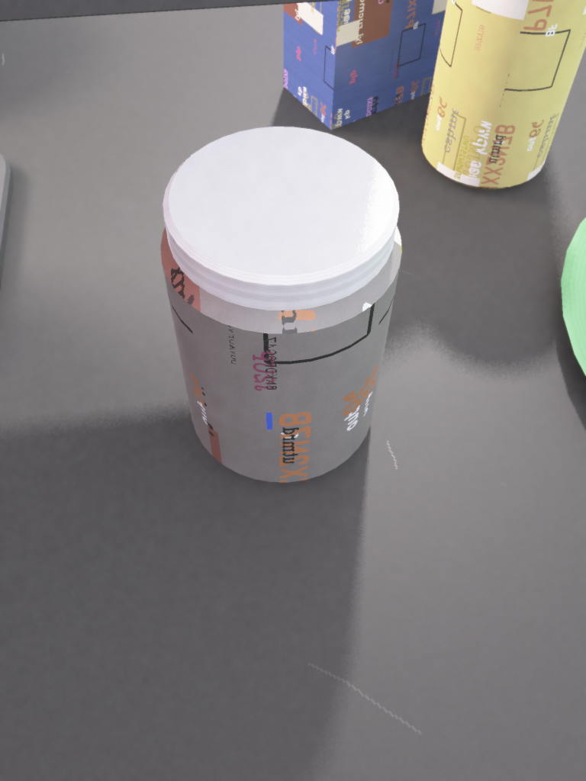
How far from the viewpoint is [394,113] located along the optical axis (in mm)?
459

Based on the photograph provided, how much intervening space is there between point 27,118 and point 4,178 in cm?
7.2

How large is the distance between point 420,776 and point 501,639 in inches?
2.26

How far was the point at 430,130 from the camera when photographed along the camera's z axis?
410 millimetres

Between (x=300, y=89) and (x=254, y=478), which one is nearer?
(x=254, y=478)

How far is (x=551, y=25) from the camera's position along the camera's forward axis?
0.33m

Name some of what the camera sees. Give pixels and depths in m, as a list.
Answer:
- jar (281, 296): 0.211 m

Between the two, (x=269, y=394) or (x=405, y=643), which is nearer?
(x=269, y=394)

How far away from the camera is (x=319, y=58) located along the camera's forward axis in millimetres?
423

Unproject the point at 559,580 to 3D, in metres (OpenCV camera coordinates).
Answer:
(0.105, 0.074, 0.281)

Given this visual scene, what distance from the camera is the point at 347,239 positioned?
21.5cm

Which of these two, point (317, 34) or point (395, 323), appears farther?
point (317, 34)

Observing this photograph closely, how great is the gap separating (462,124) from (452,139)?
0.01 metres

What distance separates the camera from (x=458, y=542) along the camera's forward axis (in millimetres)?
290

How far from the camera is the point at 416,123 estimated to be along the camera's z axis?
453 mm

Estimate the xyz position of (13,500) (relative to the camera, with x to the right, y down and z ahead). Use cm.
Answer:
(-11.6, 4.6, 29.9)

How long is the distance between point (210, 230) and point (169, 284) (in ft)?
0.09

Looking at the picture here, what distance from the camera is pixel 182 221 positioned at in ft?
0.72
